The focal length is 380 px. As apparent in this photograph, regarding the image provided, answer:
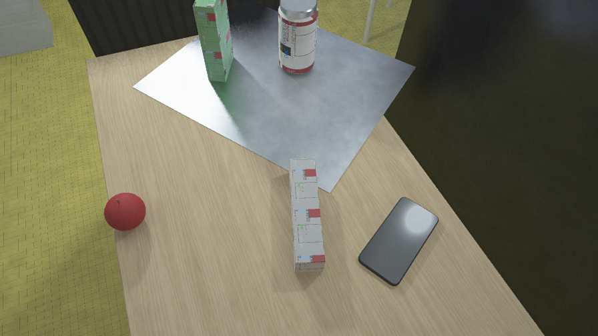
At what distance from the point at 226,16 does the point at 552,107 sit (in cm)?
70.6

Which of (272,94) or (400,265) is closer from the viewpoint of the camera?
(400,265)

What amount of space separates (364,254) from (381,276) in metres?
0.041

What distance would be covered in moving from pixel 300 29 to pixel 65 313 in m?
1.146

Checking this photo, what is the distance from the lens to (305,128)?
760mm

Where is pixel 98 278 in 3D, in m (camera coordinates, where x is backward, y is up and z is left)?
(-1.285, -0.371, 0.673)

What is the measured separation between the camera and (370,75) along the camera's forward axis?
85.5 centimetres

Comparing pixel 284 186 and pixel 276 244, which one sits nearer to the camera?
pixel 276 244

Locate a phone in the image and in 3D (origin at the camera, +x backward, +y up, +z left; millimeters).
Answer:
(398, 241), at (-620, -118, -160)

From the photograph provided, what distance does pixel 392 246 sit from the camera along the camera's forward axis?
0.615m

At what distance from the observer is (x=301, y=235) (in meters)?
0.583

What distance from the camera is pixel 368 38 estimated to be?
2.027 metres

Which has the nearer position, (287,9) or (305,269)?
(305,269)

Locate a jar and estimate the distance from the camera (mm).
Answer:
(297,35), 760 mm

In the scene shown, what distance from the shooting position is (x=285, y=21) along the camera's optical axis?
74.5 centimetres

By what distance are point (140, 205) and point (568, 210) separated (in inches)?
34.70

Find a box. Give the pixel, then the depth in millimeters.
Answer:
(306, 217), 601 millimeters

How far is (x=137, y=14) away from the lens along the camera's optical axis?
1.038m

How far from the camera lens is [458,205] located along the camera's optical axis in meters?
1.214

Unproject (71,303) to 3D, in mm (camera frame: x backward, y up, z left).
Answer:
(-1237, -436, 736)
